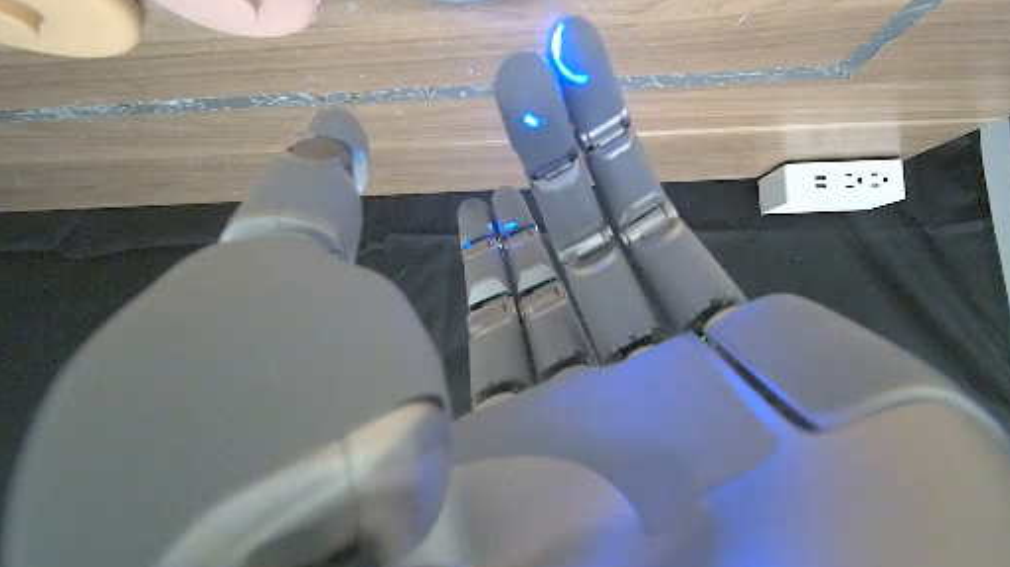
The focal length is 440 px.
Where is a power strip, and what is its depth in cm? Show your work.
Position in the image: (817, 186)
Endpoints: (830, 163), (832, 210)
Apparent size = sqrt((832 - 830)**2 + (210 - 163)**2) = 47 px
True size ~ 5.6 cm
Distance from the camera = focal length * true size / apparent size = 440 * 5.6 / 47 = 52.4 cm
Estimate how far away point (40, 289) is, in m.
0.569
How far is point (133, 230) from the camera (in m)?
0.572
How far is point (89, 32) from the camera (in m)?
0.209
